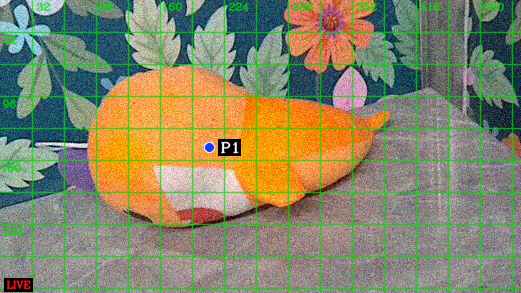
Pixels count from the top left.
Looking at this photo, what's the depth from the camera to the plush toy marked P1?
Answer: About 0.325 m.
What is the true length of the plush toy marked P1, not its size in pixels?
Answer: About 0.164 m.
